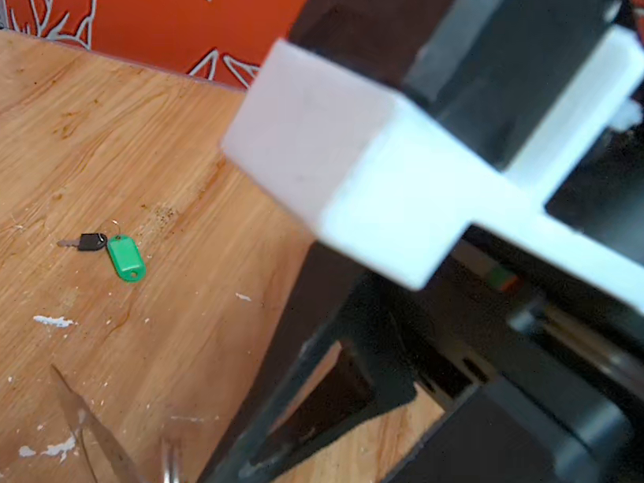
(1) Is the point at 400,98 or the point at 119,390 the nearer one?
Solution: point at 400,98
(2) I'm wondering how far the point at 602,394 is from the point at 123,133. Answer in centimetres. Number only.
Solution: 49.8
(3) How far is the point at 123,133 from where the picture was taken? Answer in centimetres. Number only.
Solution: 52.9
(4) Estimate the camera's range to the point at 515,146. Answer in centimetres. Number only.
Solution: 8.9
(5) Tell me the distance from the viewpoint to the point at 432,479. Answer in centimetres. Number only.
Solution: 13.0
